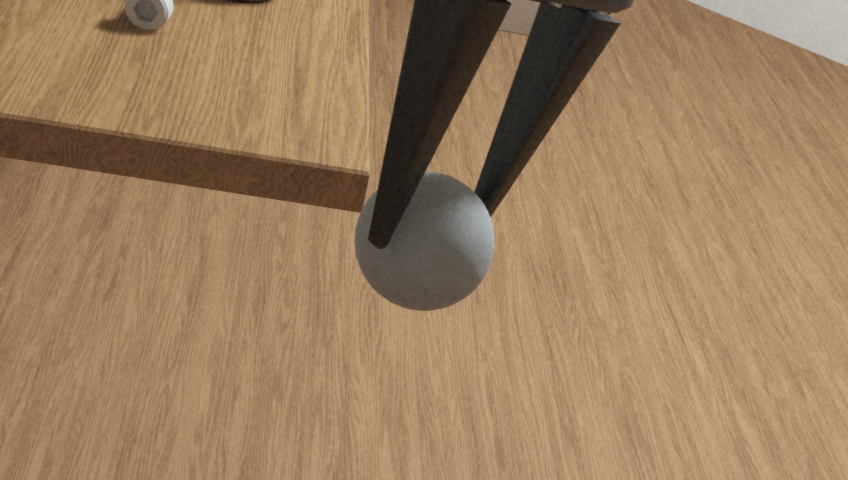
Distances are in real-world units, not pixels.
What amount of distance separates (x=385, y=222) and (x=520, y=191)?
6.291 feet

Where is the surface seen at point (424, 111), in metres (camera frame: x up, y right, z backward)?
(0.046, 0.000, -0.431)

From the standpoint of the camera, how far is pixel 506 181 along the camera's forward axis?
0.503m

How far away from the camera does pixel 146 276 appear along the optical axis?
6.134 ft

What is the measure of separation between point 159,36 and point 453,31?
1.593 feet

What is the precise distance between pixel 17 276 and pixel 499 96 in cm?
126.7

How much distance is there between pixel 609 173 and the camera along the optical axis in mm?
2510

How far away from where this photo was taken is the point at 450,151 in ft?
8.025

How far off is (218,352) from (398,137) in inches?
53.22

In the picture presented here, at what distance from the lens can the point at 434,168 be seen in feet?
7.773

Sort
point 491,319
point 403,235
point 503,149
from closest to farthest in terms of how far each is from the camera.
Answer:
point 403,235 → point 503,149 → point 491,319

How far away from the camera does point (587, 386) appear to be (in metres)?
1.861

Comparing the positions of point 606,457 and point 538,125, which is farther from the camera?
point 606,457

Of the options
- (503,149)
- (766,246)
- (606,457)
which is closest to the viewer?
(503,149)

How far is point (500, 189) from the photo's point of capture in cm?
50.4

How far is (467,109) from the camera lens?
2635 millimetres

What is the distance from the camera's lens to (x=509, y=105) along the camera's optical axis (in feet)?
1.629

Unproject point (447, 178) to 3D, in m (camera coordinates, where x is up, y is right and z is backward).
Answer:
(0.024, 0.009, -0.482)

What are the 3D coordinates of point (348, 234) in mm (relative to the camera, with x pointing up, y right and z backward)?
(10, -131, -2095)

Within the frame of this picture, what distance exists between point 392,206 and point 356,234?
3.7cm

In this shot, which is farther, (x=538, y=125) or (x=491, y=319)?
(x=491, y=319)

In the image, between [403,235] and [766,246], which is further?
[766,246]

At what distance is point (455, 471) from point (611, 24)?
48.01 inches
